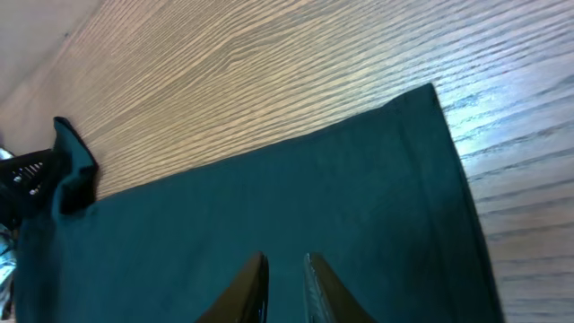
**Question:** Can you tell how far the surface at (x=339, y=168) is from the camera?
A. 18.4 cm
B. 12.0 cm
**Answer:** A

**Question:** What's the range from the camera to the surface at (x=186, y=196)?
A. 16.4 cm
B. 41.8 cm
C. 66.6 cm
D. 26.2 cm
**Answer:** D

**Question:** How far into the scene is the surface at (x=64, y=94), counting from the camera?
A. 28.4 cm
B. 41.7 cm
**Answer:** B

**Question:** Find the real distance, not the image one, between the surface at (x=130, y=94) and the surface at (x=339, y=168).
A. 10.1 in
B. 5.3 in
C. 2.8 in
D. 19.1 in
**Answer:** A

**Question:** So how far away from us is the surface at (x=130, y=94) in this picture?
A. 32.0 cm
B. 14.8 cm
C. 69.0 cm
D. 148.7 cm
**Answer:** A

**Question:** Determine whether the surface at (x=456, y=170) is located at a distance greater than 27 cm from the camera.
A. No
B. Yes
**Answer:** A

